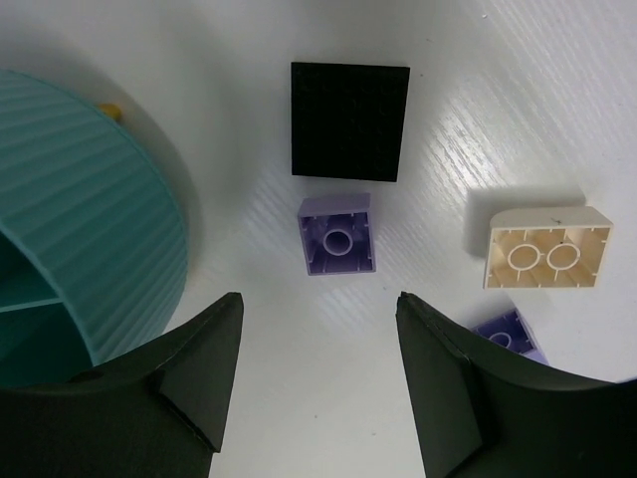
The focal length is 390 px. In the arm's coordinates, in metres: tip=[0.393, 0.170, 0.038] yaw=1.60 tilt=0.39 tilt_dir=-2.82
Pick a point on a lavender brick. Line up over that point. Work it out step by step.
Lavender brick: pixel (338, 234)
Spot straight below the gripper: (327, 256)
Offset right in the picture ≈ 0.005 m
Offset up in the picture ≈ 0.011 m
Picture right, in the arm's axes = (cos(yaw), sin(yaw)) = (cos(1.60), sin(1.60)) = (-0.029, 1.000)
Picture up, in the arm's axes = (-sin(yaw), cos(yaw)) = (-1.000, -0.029)
Move = offset right × picture right + offset up × picture up = 0.005 × (-0.029, 1.000) + 0.011 × (-1.000, -0.029) = (-0.011, 0.005) m
Target = tip + move = (0.393, 0.170) + (-0.011, 0.005) = (0.382, 0.175) m
Length of the move = √((-0.011)² + 0.005²) = 0.012 m
Lined up before the move (within 0.02 m)? 0.012 < 0.02, so yes
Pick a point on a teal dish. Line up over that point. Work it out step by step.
Teal dish: pixel (89, 219)
Spot straight below the gripper: (327, 256)
Offset right in the picture ≈ -0.070 m
Offset up in the picture ≈ 0.039 m
Picture right, in the arm's axes = (cos(yaw), sin(yaw)) = (cos(1.60), sin(1.60)) = (-0.029, 1.000)
Picture up, in the arm's axes = (-sin(yaw), cos(yaw)) = (-1.000, -0.029)
Move = offset right × picture right + offset up × picture up = -0.070 × (-0.029, 1.000) + 0.039 × (-1.000, -0.029) = (-0.037, -0.071) m
Target = tip + move = (0.393, 0.170) + (-0.037, -0.071) = (0.356, 0.099) m
Length of the move = √((-0.037)² + (-0.071)²) = 0.080 m
Lined up before the move (within 0.02 m)? 0.080 ≥ 0.02, so no
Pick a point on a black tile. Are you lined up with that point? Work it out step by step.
Black tile: pixel (350, 120)
Spot straight below the gripper: (327, 256)
Offset right in the picture ≈ 0.009 m
Offset up in the picture ≈ 0.058 m
Picture right, in the arm's axes = (cos(yaw), sin(yaw)) = (cos(1.60), sin(1.60)) = (-0.029, 1.000)
Picture up, in the arm's axes = (-sin(yaw), cos(yaw)) = (-1.000, -0.029)
Move = offset right × picture right + offset up × picture up = 0.009 × (-0.029, 1.000) + 0.058 × (-1.000, -0.029) = (-0.058, 0.007) m
Target = tip + move = (0.393, 0.170) + (-0.058, 0.007) = (0.335, 0.177) m
Length of the move = √((-0.058)² + 0.007²) = 0.058 m
Lined up (within 0.02 m)? 0.058 ≥ 0.02, so no
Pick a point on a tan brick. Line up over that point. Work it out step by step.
Tan brick: pixel (547, 247)
Spot straight below the gripper: (327, 256)
Offset right in the picture ≈ 0.094 m
Offset up in the picture ≈ 0.010 m
Picture right, in the arm's axes = (cos(yaw), sin(yaw)) = (cos(1.60), sin(1.60)) = (-0.029, 1.000)
Picture up, in the arm's axes = (-sin(yaw), cos(yaw)) = (-1.000, -0.029)
Move = offset right × picture right + offset up × picture up = 0.094 × (-0.029, 1.000) + 0.010 × (-1.000, -0.029) = (-0.013, 0.094) m
Target = tip + move = (0.393, 0.170) + (-0.013, 0.094) = (0.380, 0.264) m
Length of the move = √((-0.013)² + 0.094²) = 0.095 m
Lined up before the move (within 0.02 m)? 0.095 ≥ 0.02, so no
